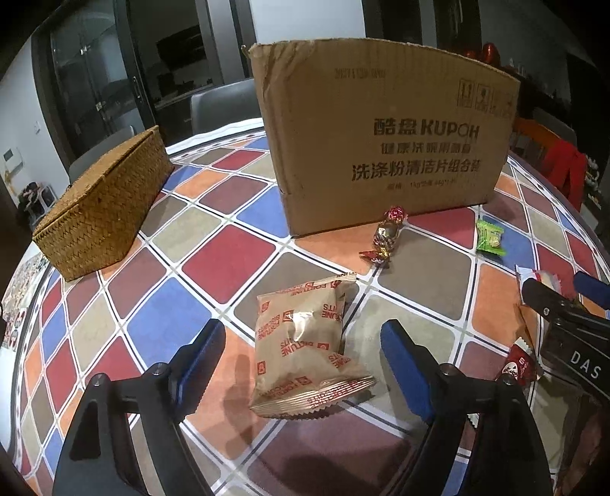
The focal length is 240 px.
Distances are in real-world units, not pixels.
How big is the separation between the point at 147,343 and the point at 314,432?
0.449 ft

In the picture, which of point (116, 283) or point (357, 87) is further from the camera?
point (116, 283)

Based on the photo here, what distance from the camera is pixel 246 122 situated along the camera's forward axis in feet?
1.69

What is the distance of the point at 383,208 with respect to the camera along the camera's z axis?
0.614 feet

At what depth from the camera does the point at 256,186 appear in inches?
10.55

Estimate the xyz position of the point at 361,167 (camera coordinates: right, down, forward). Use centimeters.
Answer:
(4.2, -6.5, 15.3)

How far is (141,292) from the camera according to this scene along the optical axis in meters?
0.18

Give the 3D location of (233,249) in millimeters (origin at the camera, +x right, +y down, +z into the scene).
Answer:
(-60, -9, 200)

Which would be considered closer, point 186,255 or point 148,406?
point 148,406

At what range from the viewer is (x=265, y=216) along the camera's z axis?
0.23 m

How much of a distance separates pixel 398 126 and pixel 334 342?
0.14 metres

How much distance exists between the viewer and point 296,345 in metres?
0.10

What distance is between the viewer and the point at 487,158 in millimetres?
154

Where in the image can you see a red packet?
(519, 366)

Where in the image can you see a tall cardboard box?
(381, 145)

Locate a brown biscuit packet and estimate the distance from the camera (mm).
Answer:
[305,366], 95 mm

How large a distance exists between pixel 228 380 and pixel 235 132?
0.51m

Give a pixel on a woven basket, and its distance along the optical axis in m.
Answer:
(103, 206), 0.183 m

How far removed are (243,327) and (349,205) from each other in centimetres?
12.0

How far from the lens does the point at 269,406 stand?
0.10 m
